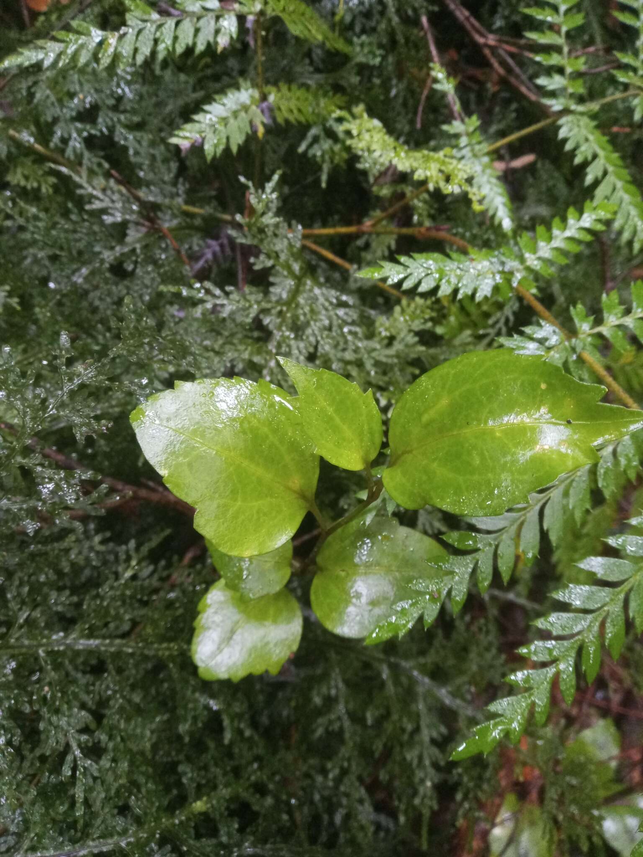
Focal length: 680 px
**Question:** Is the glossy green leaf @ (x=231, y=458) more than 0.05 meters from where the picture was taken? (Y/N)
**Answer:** Y

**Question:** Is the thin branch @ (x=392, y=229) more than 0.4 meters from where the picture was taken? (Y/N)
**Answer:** N

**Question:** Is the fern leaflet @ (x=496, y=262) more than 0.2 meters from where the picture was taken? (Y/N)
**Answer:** N

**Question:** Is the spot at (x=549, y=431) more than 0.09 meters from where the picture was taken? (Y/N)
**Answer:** Y

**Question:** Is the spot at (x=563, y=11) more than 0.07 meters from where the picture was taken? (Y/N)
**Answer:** Y

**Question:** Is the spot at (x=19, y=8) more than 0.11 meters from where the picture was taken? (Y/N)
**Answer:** Y

